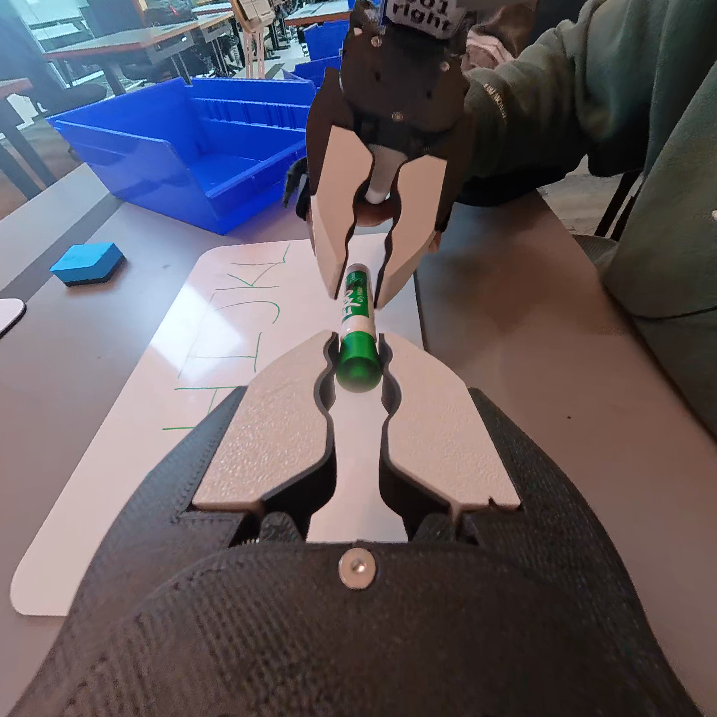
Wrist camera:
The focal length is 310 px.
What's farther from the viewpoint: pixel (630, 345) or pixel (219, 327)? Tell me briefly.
Of the two, pixel (630, 345) and pixel (219, 327), the farther is pixel (219, 327).

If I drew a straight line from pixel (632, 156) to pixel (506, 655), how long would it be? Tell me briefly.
From pixel (632, 156) to pixel (506, 655) it is 18.4 inches.

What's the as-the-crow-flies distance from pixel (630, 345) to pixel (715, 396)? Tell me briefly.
The estimated distance from pixel (715, 396) to pixel (630, 345) is 2.2 inches.

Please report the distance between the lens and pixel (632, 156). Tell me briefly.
From the viewpoint of this photo, pixel (632, 156) is 12.8 inches away.

